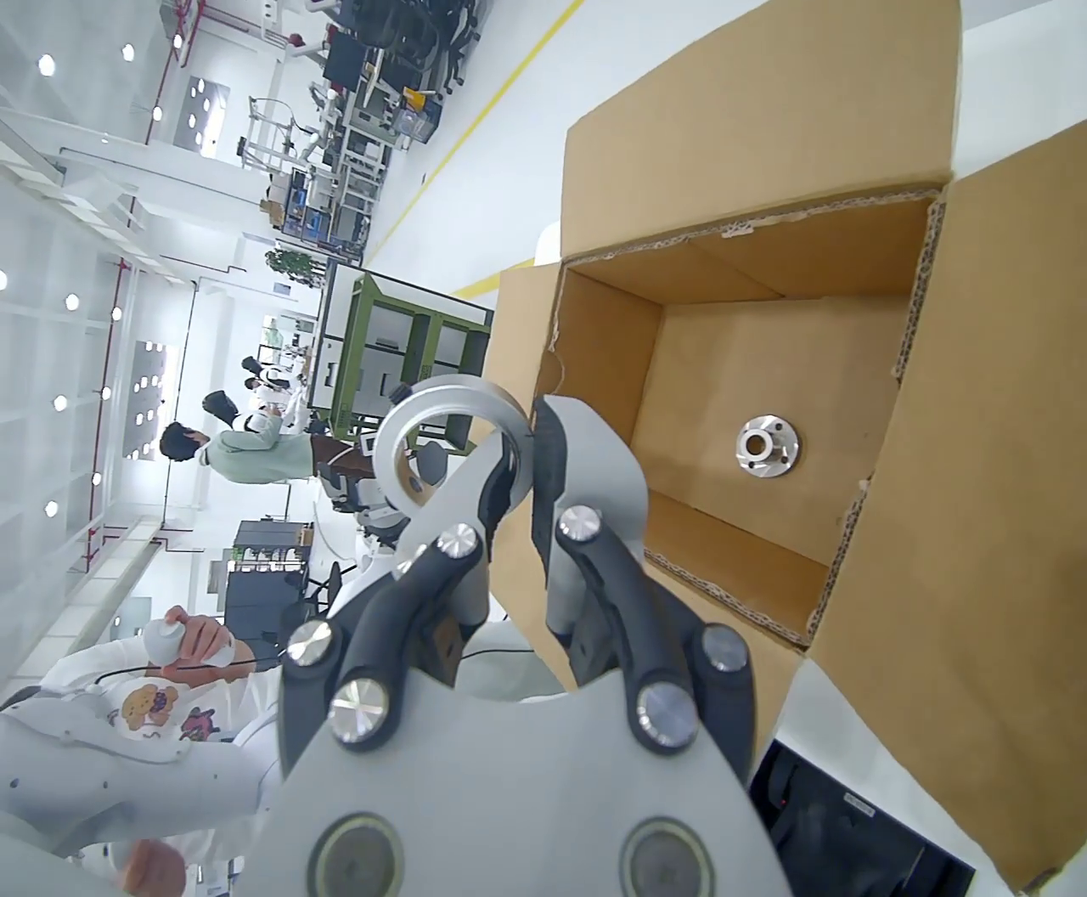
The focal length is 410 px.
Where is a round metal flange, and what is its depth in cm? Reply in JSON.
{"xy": [768, 443], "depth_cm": 34.6}
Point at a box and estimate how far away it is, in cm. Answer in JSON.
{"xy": [805, 266], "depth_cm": 28.2}
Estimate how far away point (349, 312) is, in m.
1.845
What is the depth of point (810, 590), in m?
0.264
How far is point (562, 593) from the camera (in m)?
0.088
